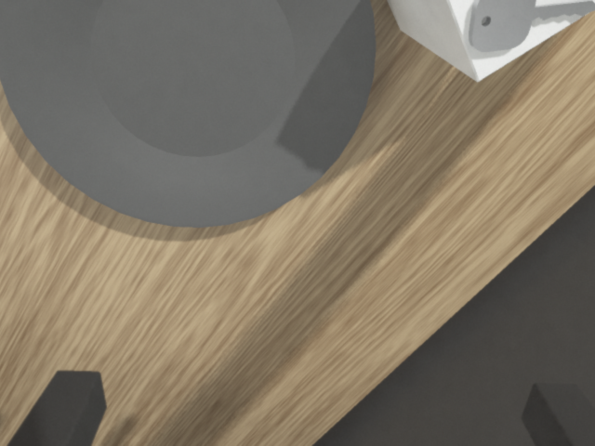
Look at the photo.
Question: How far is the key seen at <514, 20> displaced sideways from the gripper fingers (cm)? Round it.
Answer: Right: 9 cm

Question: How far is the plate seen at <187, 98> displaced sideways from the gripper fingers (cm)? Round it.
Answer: Left: 7 cm

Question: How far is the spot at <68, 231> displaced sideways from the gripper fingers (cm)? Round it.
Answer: Left: 16 cm

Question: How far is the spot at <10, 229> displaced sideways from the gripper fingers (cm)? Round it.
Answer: Left: 19 cm

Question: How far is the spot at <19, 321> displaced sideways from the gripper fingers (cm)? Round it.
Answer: Left: 21 cm

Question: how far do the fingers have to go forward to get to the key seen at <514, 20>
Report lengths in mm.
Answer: 136 mm

